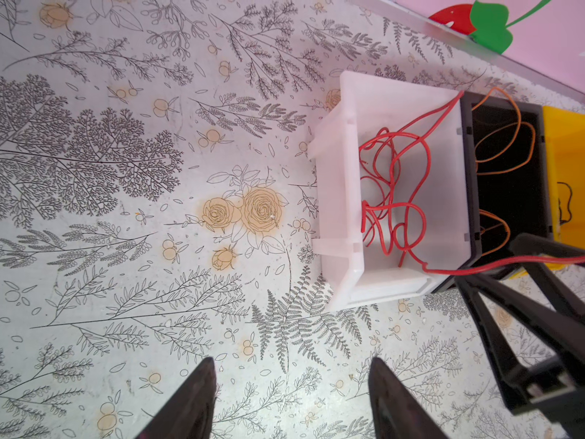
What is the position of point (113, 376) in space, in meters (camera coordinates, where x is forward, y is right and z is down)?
(0.192, -0.143, 0.118)

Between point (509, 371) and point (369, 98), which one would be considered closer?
point (509, 371)

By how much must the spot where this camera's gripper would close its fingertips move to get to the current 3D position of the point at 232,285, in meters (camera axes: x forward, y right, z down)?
(0.135, -0.055, 0.003)

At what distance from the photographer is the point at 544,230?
0.828 feet

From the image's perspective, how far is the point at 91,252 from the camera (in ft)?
0.639

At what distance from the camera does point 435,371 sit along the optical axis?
294 mm

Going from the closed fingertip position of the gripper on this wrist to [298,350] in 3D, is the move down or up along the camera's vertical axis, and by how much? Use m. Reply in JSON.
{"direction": "down", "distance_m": 0.068}

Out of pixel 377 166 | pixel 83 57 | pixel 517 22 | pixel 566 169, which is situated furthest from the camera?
pixel 517 22

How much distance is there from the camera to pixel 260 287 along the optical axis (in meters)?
0.234

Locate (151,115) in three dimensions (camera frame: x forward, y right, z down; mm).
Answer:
(216, -122, -84)

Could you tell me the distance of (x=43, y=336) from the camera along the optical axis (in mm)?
181

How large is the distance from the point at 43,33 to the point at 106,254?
0.166 meters

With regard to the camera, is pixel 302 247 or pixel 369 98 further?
pixel 302 247

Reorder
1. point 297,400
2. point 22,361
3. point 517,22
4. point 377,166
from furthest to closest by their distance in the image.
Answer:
point 517,22 → point 377,166 → point 297,400 → point 22,361

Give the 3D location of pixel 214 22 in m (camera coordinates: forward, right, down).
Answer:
(0.240, -0.074, -0.173)

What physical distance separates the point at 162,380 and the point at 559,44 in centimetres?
66.1

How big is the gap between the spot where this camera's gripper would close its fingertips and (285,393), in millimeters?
177

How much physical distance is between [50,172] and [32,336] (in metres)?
0.115

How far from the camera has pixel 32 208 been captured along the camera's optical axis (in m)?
0.185

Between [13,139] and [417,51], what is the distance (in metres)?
0.415

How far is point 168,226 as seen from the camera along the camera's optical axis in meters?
0.213

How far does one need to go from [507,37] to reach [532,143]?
224 mm

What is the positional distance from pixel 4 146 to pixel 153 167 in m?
0.097

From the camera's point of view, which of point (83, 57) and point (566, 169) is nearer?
point (83, 57)

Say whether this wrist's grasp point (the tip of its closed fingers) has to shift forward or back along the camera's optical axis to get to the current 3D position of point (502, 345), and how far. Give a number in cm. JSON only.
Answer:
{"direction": "forward", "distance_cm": 5.9}

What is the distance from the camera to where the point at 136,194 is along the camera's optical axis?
20.8 cm

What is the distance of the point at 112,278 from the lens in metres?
0.198
